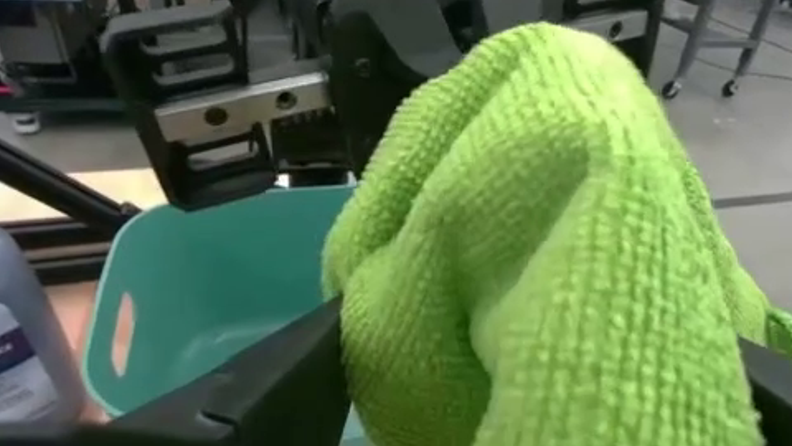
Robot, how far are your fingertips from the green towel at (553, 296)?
5 centimetres

